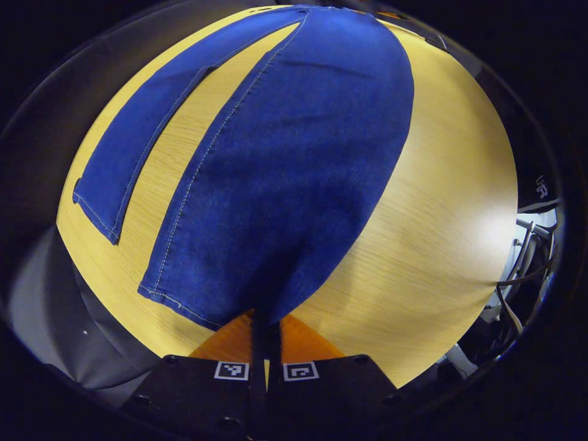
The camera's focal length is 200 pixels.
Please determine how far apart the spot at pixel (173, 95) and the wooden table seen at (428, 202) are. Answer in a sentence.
The spot at pixel (173, 95) and the wooden table seen at (428, 202) sit about 293 mm from each other.
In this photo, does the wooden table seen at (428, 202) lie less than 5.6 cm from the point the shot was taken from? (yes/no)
no
